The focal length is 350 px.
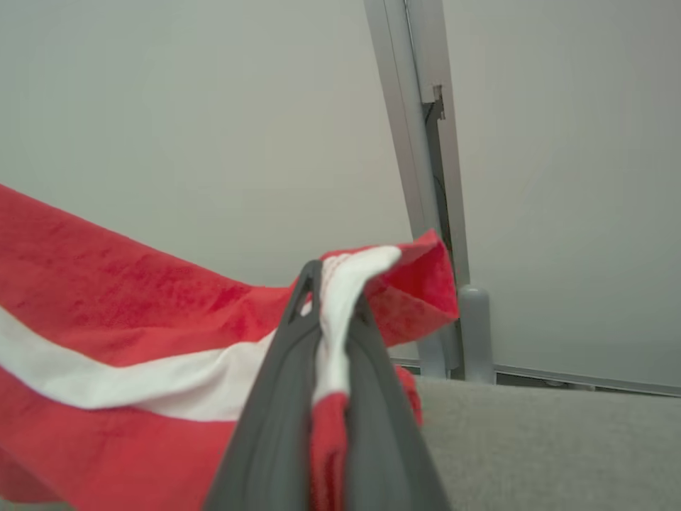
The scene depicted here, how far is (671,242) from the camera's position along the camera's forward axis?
37.9 cm

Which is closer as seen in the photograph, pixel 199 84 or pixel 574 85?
pixel 574 85

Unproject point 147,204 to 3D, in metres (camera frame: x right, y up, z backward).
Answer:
(-0.335, 0.089, -0.592)

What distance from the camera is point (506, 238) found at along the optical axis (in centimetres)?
43.7

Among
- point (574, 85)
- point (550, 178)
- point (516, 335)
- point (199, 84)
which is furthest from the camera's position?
point (516, 335)

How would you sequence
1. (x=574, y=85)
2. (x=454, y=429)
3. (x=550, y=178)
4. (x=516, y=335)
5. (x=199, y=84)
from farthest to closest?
1. (x=516, y=335)
2. (x=199, y=84)
3. (x=550, y=178)
4. (x=574, y=85)
5. (x=454, y=429)

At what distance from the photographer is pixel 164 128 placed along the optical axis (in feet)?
1.622

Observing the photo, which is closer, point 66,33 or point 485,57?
point 485,57

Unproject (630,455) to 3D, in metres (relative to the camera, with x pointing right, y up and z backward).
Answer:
(0.155, -0.107, -0.184)

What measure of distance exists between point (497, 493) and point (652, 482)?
75 millimetres

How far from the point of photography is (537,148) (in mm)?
370

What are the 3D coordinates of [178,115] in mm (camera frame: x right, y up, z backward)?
(-226, 196, -475)

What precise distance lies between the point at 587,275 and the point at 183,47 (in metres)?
0.574

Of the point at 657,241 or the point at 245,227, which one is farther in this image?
the point at 245,227

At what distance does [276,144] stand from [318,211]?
0.106 meters

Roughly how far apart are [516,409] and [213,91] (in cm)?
46.8

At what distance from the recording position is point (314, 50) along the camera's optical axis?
14.87 inches

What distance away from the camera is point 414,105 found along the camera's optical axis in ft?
1.250

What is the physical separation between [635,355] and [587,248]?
185 millimetres

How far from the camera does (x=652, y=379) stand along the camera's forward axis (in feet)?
1.533

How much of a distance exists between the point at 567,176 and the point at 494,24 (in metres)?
0.173

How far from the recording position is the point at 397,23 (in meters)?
0.341

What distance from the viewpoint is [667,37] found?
278mm
